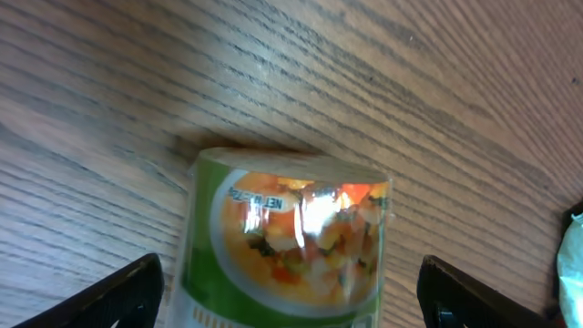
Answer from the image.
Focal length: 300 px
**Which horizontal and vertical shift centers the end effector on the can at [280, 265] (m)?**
Left: 0.002 m / up: 0.005 m

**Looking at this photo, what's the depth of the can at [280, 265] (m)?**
0.090 m

